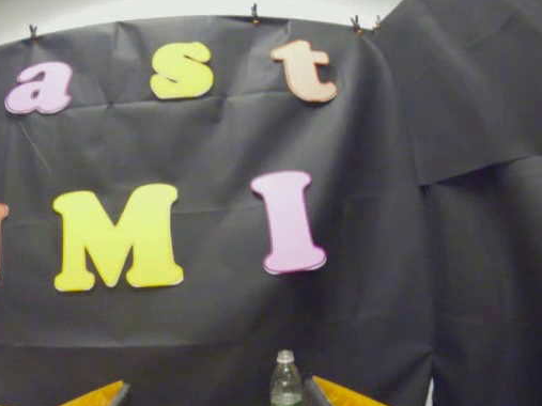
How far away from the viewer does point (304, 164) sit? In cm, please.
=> 94.5 cm or so.
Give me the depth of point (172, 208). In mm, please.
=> Roughly 867 mm.
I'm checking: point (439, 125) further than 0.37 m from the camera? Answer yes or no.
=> yes
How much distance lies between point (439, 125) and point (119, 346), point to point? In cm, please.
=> 111.3 cm or so.
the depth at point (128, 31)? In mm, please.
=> 984 mm from the camera.
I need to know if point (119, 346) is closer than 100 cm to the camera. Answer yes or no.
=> yes
